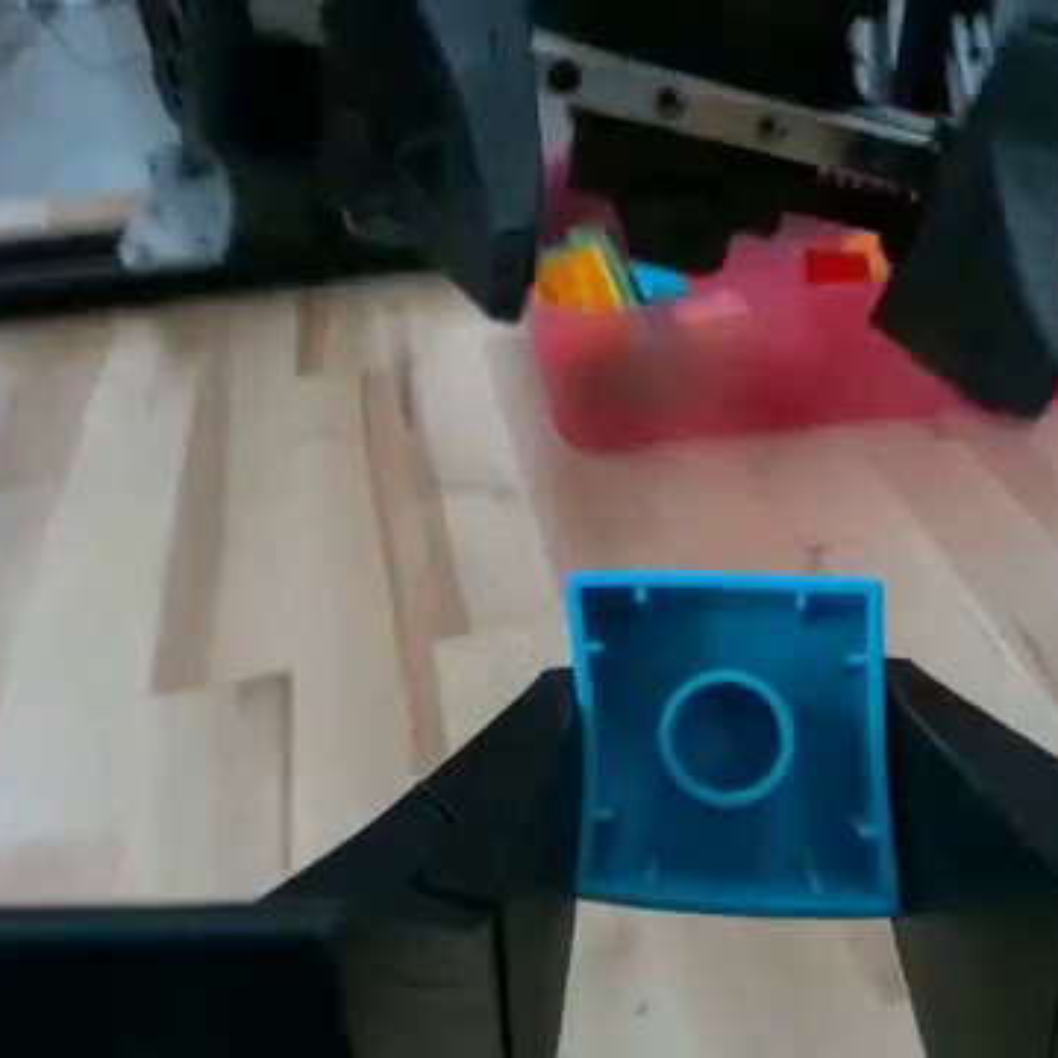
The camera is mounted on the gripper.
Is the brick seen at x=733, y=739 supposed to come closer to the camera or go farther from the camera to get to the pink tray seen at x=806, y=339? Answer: Farther.
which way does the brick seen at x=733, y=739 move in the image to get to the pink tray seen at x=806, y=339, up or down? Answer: Up.
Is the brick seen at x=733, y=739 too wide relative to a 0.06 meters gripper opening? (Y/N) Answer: N.
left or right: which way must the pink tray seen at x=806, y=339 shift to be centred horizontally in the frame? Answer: Left.
